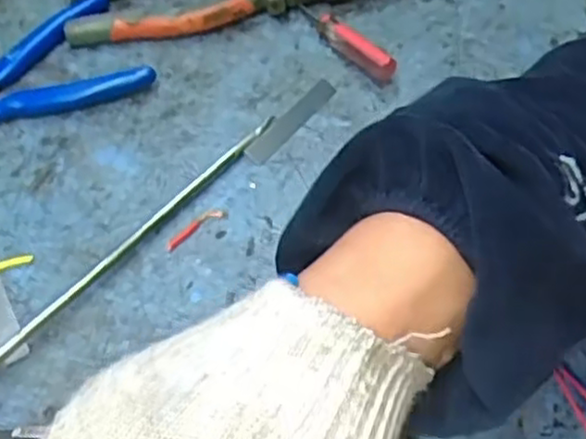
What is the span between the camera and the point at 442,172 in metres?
0.23

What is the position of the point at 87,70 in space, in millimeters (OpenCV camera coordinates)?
(-118, -85, 424)

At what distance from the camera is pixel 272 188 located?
1.229 feet

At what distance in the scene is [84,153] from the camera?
1.280 ft

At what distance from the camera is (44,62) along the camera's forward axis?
1.406 ft

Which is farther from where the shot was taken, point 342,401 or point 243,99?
point 243,99

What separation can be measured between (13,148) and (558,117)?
278 mm

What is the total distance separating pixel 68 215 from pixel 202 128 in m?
0.08

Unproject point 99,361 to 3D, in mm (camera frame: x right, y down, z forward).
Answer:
(-86, 63, 329)

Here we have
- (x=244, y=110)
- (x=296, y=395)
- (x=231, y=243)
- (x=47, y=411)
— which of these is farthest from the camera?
(x=244, y=110)

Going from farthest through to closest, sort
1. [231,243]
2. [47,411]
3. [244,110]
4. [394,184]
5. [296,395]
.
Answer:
[244,110] → [231,243] → [47,411] → [394,184] → [296,395]

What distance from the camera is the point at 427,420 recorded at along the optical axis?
25.3 centimetres

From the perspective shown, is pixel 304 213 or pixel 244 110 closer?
pixel 304 213

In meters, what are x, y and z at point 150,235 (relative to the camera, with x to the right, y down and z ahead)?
(-0.070, 0.008, 0.364)

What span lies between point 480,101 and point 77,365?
0.20m

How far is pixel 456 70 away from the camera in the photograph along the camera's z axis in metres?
0.41

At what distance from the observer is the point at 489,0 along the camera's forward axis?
441 mm

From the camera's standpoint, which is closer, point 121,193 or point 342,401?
point 342,401

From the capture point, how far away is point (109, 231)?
0.36 m

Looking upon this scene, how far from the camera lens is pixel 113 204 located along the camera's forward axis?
0.37 metres

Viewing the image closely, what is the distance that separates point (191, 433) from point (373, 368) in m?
0.05

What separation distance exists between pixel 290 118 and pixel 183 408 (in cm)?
22.7
